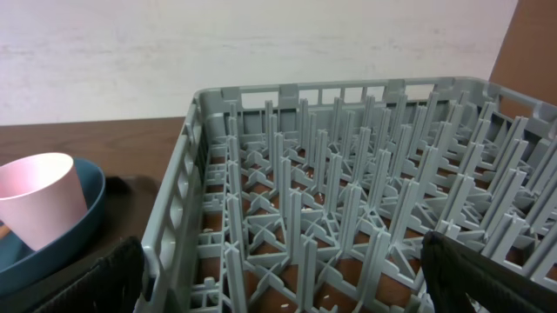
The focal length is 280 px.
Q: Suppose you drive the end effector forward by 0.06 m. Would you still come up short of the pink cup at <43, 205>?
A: yes
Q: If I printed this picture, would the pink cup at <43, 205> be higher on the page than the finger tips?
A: Yes.
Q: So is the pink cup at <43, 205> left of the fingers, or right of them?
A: Confirmed: left.
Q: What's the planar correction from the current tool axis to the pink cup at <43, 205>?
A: Move the gripper 0.211 m to the left and 0.076 m down.
